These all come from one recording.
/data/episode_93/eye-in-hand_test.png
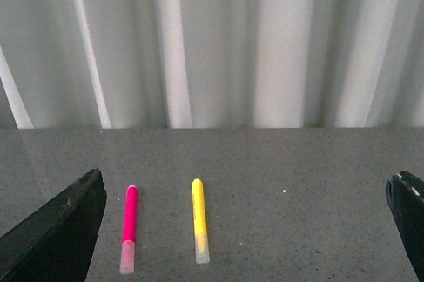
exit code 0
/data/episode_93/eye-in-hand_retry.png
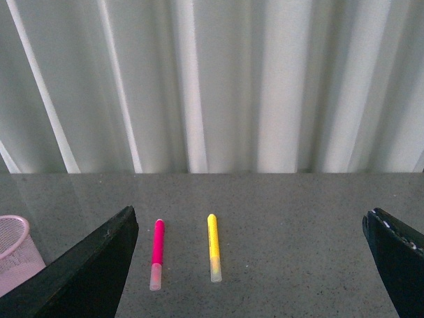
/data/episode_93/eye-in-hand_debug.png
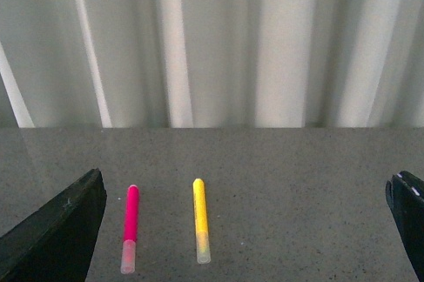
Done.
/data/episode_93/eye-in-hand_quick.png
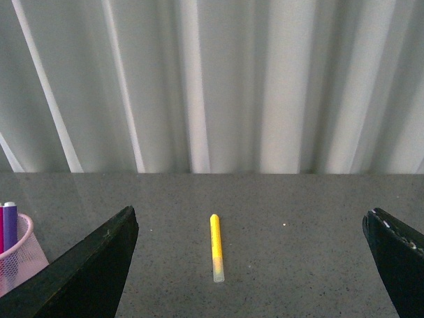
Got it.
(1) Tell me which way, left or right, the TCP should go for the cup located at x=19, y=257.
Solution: left
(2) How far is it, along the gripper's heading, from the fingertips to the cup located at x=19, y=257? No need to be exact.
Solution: 16 centimeters
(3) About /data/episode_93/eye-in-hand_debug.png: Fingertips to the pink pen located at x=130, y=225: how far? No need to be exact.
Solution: 37 centimeters
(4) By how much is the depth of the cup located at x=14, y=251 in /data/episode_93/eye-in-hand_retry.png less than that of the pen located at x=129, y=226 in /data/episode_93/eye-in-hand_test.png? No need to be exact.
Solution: 10 centimeters
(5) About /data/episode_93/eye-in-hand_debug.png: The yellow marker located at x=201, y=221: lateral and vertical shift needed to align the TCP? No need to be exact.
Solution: 2 centimeters to the left; 28 centimeters down
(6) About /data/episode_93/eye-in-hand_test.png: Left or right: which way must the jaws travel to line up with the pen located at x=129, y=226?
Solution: left
